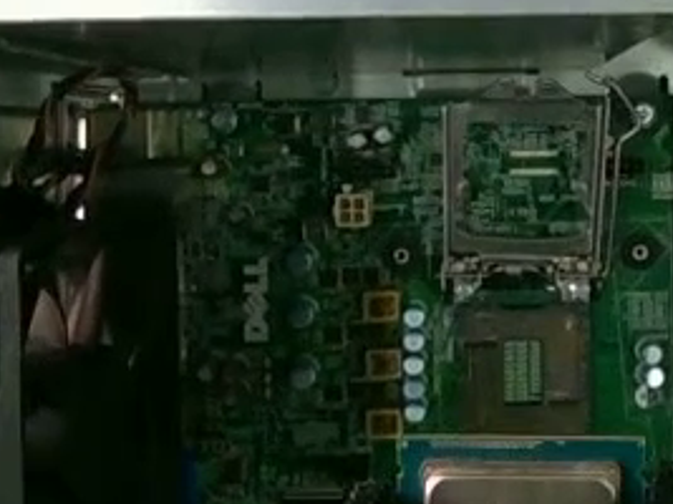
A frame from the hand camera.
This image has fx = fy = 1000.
Between the surface at (x=149, y=260) and the open socket at (x=525, y=371), the one that lies farther from the camera is the open socket at (x=525, y=371).
From the lens, the surface at (x=588, y=195) is about 306 mm away.
The vector from the open socket at (x=525, y=371) to the surface at (x=149, y=260) has a length of 123 mm.
